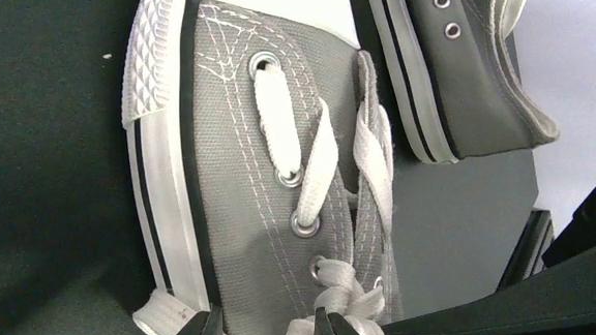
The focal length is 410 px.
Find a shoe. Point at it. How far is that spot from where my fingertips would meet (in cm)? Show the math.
Where the fingertips would meet: at (268, 333), depth ≈ 9.6 cm
Shoe: at (257, 125), depth ≈ 12.0 cm
Ahead = object depth − fingertip depth = 12.0 − 9.6 = 2.4 cm
Right of the fingertips ≈ -0.3 cm
Down from the fingertips ≈ -5.3 cm
Distance = √(ahead² + right² + down²) = √(2.4² + (-0.3)² + (-5.3)²) = 5.8 cm
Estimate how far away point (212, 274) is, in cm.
11.3
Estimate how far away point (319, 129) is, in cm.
12.1
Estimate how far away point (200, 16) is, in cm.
11.3
